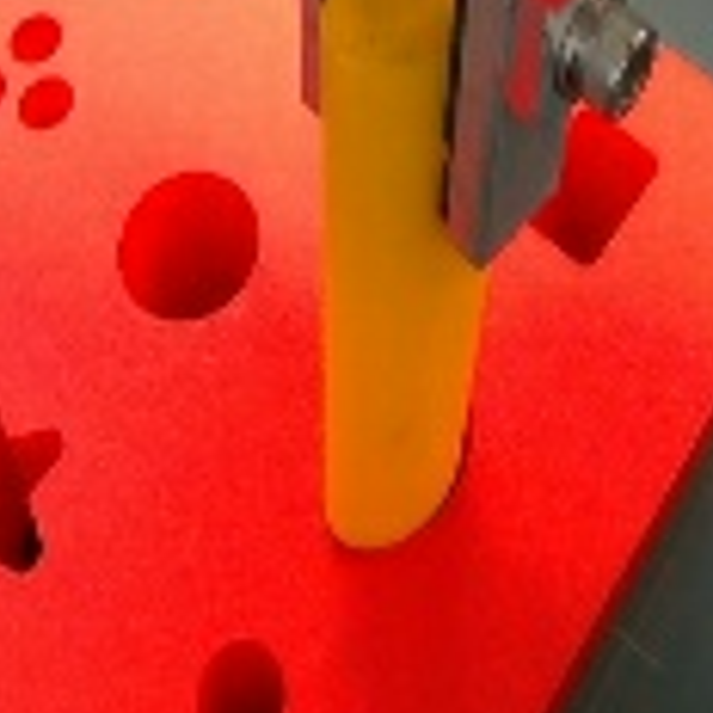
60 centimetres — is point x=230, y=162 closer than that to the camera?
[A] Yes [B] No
A
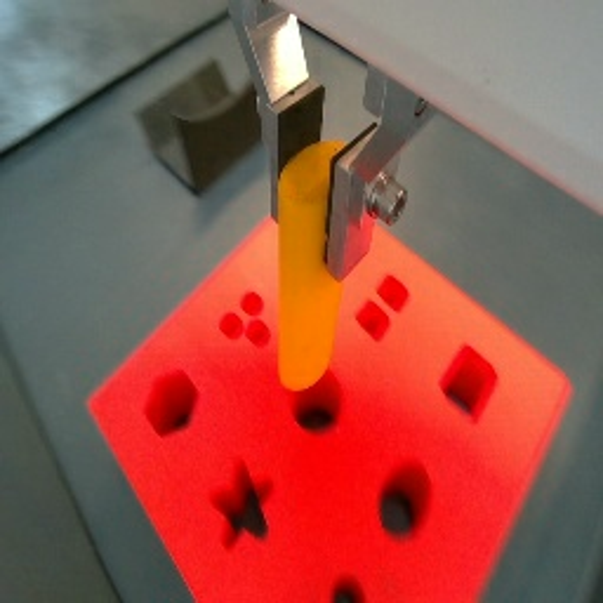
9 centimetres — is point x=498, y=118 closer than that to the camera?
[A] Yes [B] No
A
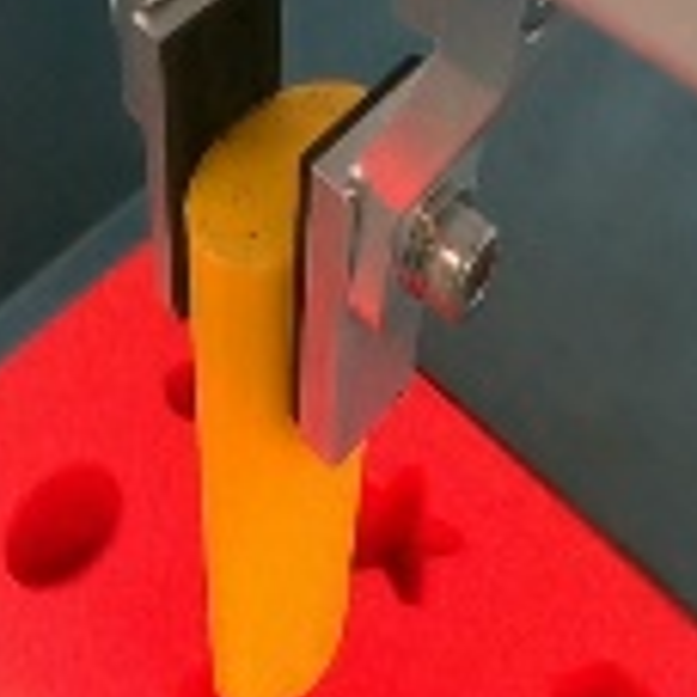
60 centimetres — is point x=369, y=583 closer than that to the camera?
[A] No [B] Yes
B
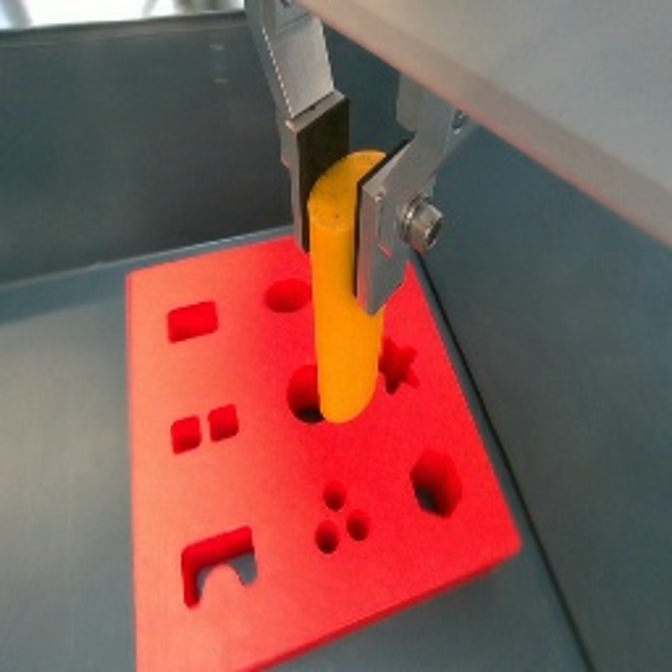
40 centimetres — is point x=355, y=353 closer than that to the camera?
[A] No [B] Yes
B
